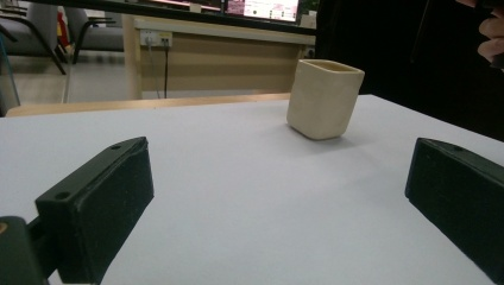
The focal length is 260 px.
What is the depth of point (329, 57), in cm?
159.1
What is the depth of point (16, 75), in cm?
247.7
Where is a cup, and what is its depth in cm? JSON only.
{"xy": [323, 99], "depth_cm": 36.2}
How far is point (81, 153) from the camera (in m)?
0.28
